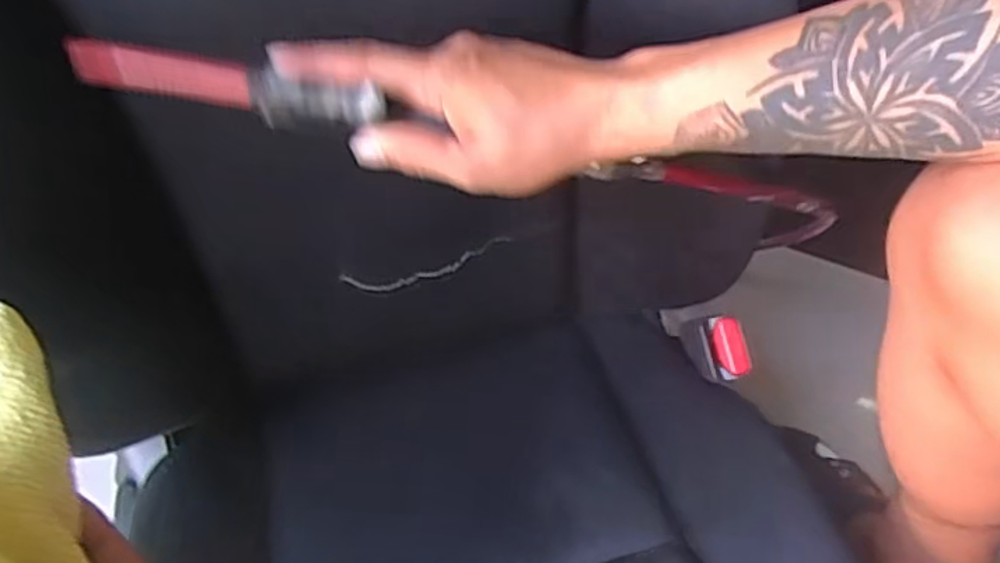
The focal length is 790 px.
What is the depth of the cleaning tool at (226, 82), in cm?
41.3
